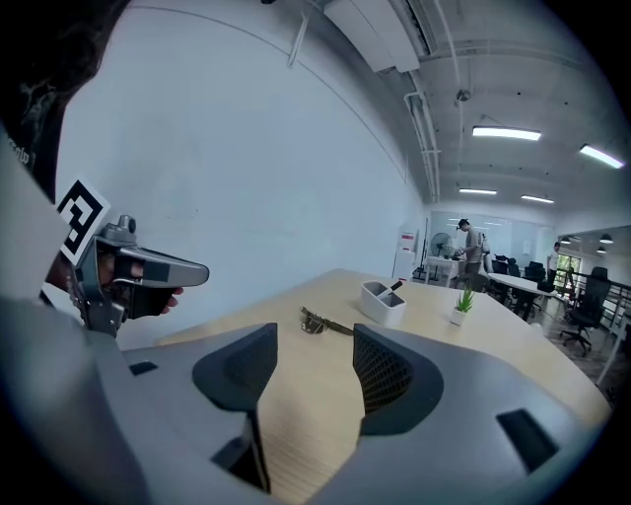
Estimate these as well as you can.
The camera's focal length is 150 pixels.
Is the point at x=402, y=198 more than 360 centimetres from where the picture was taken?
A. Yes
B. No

B

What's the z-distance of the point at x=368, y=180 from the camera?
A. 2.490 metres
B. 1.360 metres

B

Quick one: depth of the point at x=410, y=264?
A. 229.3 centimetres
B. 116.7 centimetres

A

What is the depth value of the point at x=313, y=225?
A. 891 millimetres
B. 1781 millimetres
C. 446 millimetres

A

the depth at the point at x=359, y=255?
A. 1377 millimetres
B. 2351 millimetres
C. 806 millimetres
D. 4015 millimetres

A

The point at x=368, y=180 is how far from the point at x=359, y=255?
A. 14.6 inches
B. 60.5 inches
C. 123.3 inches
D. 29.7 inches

D

